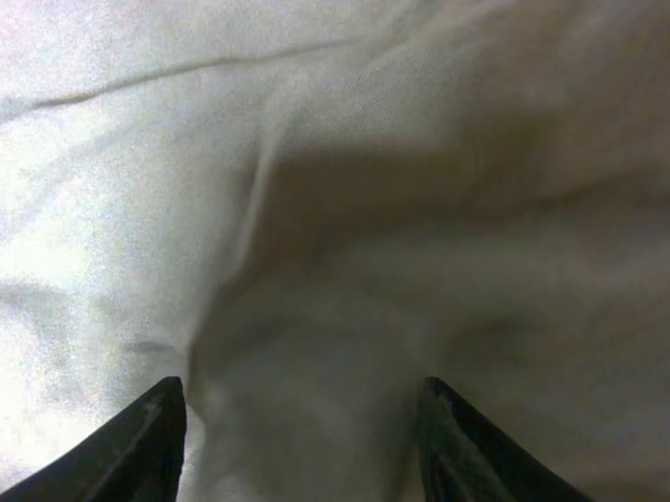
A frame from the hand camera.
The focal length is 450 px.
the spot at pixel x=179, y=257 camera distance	10.6 centimetres
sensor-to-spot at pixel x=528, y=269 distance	9.2 centimetres
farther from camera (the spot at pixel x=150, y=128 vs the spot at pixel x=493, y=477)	the spot at pixel x=150, y=128
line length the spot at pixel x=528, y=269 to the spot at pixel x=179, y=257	7.6 centimetres
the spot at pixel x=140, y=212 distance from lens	10.8 centimetres
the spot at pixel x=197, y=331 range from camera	10.2 centimetres
